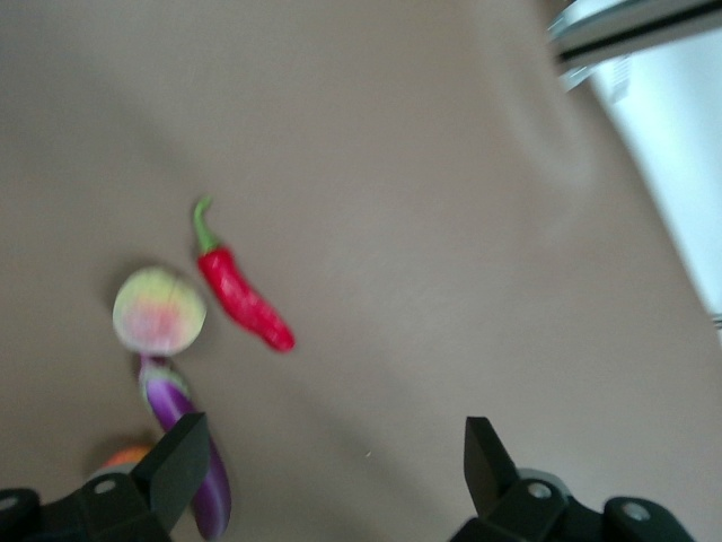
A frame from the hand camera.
For the TCP to aim directly at the red chili pepper at 241,302, the required in-plane correction is 107 millimetres to the left and 15 millimetres up.
The red chili pepper at 241,302 lies ahead of the gripper tips, along the gripper axis, by 255 millimetres.
